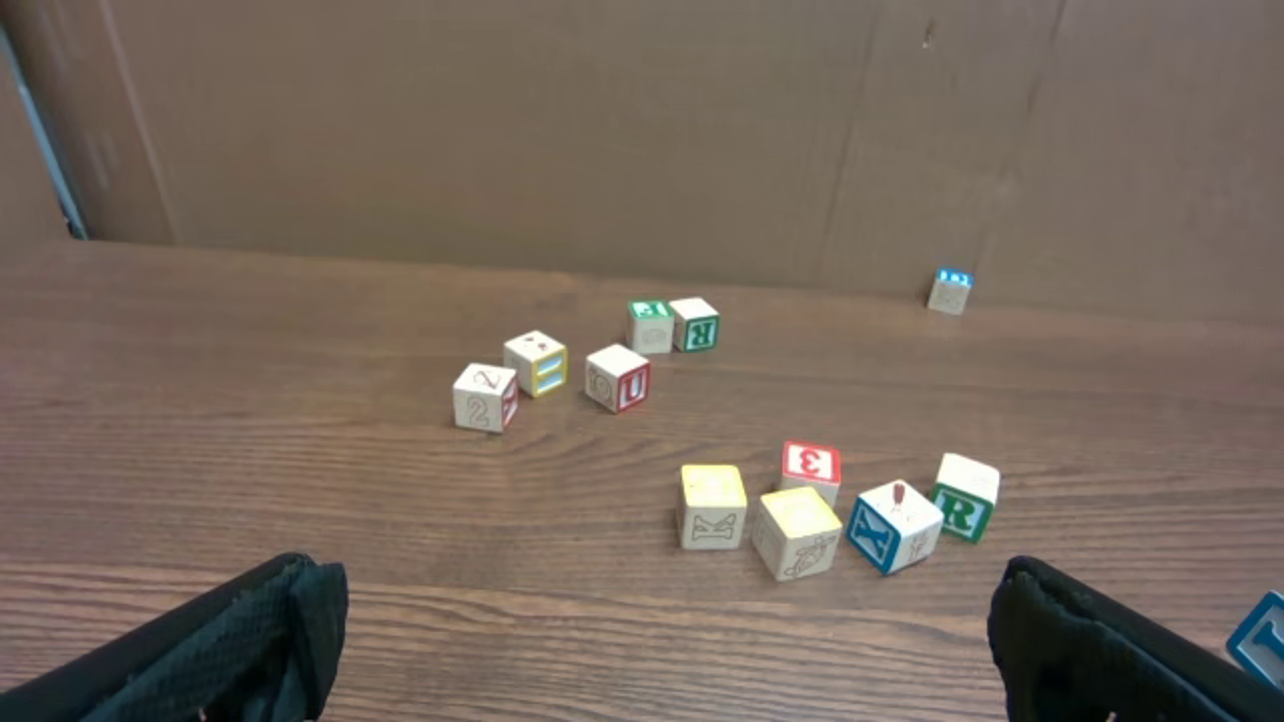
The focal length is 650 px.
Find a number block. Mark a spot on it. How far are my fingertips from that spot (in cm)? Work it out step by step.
Where the fingertips would meet: pixel (637, 594), depth ≈ 9.5 cm
Number block: pixel (893, 532), depth ≈ 31.1 cm
Forward = object depth - fingertip depth = 31.1 - 9.5 = 21.6 cm
Right of the fingertips ≈ 12.0 cm
Down from the fingertips ≈ 4.7 cm
Straight-line distance = √(forward² + right² + down²) = √(21.6² + 12.0² + 4.7²) = 25.2 cm
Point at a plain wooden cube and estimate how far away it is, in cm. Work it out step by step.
Location: (711, 504)
Opposite edges: (712, 466), (712, 548)
Size in the image = 548 - 466 = 82 px
Actual size ≈ 4.1 cm
Distance from the camera = focal length · actual size / size in the image = 650 · 4.1 / 82 = 32.5 cm
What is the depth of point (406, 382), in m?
0.444
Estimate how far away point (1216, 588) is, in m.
0.328
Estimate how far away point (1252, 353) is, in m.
0.570
